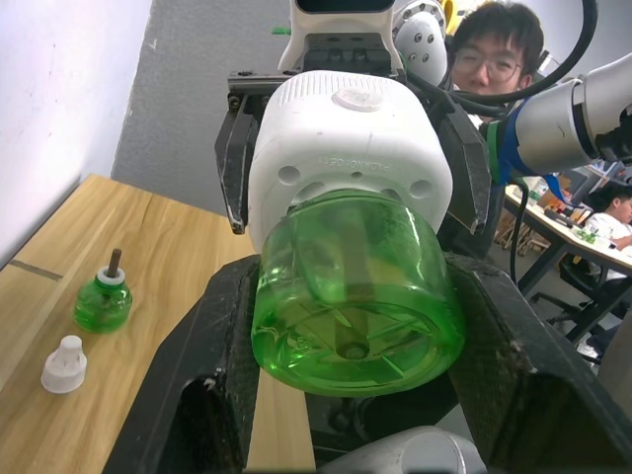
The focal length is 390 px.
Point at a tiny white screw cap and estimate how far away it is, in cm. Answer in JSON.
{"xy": [65, 363], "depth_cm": 27.7}
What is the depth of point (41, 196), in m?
0.399
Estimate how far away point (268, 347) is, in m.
0.077
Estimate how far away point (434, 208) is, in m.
0.102
